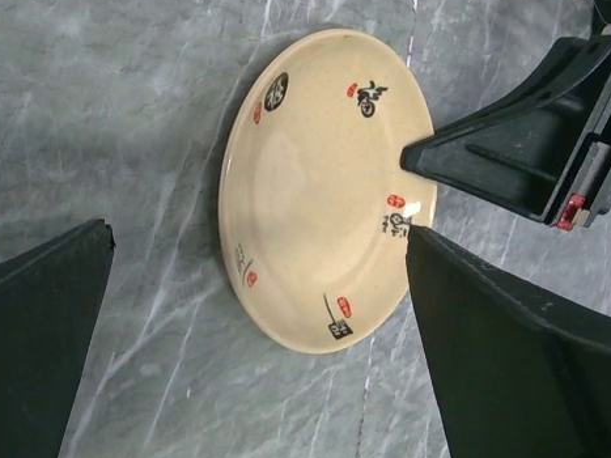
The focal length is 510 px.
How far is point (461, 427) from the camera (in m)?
0.103
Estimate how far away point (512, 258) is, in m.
0.417
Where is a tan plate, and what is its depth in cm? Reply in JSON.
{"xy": [319, 203], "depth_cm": 25.2}
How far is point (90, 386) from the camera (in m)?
0.184
